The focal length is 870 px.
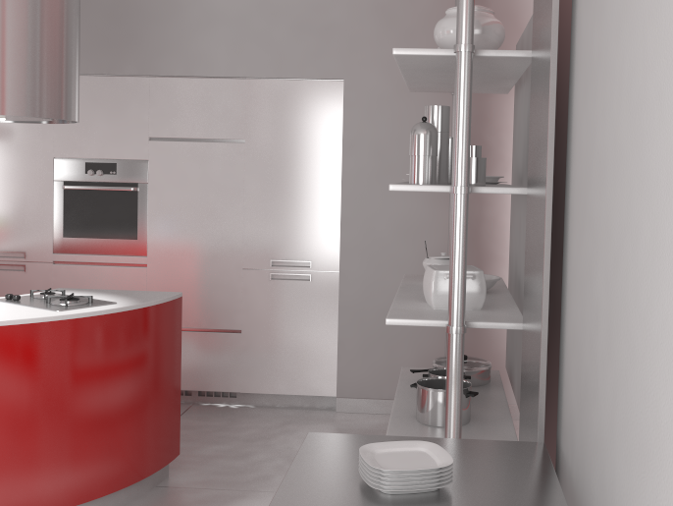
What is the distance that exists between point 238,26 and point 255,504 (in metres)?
2.85

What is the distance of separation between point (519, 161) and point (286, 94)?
5.41 feet

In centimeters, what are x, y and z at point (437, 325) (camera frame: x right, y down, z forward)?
(38, 27, 329)

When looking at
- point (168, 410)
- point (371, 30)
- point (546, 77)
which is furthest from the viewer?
point (371, 30)

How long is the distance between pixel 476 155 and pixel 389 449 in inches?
55.4

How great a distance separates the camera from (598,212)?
2.03 meters

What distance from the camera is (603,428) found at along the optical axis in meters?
1.91

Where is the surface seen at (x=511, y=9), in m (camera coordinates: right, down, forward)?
(1.04, -1.45, 5.08)

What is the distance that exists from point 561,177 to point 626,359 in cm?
141

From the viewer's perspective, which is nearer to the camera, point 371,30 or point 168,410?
point 168,410

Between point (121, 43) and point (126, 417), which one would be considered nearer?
point (126, 417)

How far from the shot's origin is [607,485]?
6.09 ft

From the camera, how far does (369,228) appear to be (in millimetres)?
5306

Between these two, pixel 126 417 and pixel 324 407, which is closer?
pixel 126 417

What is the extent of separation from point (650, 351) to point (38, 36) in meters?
2.71

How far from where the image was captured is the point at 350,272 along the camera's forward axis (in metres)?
5.34

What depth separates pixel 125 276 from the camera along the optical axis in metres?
5.53

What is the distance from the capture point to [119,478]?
12.6 feet

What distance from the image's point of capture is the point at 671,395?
135 cm

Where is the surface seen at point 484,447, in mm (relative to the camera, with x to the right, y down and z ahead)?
(432, 566, 2543)

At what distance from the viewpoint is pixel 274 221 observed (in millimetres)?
5374

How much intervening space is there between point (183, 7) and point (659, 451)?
14.9 feet

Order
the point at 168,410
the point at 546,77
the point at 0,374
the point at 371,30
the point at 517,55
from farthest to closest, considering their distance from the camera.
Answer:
the point at 371,30
the point at 168,410
the point at 0,374
the point at 517,55
the point at 546,77
